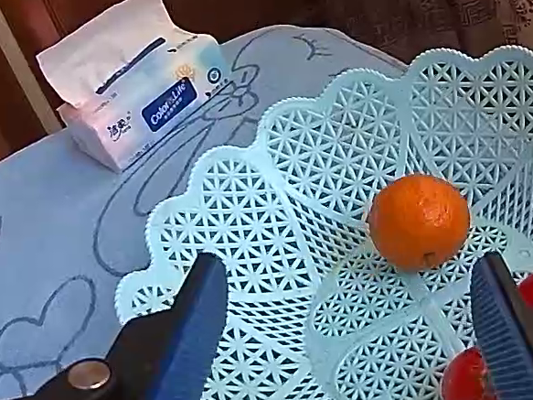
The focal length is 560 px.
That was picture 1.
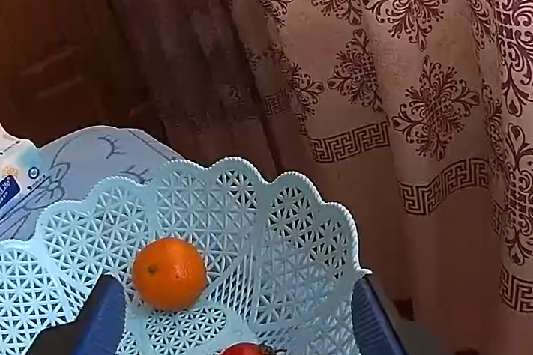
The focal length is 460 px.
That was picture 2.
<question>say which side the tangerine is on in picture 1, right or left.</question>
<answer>right</answer>
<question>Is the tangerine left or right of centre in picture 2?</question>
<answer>left</answer>
